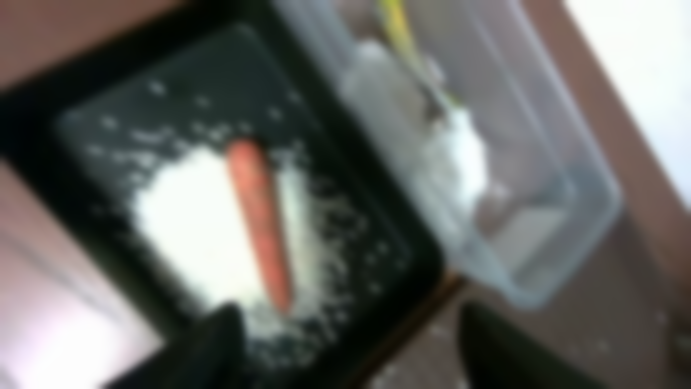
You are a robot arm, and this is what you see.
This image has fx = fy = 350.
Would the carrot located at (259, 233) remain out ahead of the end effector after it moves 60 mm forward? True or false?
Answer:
True
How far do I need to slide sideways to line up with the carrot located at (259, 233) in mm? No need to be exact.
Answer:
Left: 63 mm
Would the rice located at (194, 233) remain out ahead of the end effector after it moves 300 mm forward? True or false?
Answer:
False
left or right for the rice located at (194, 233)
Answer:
Left
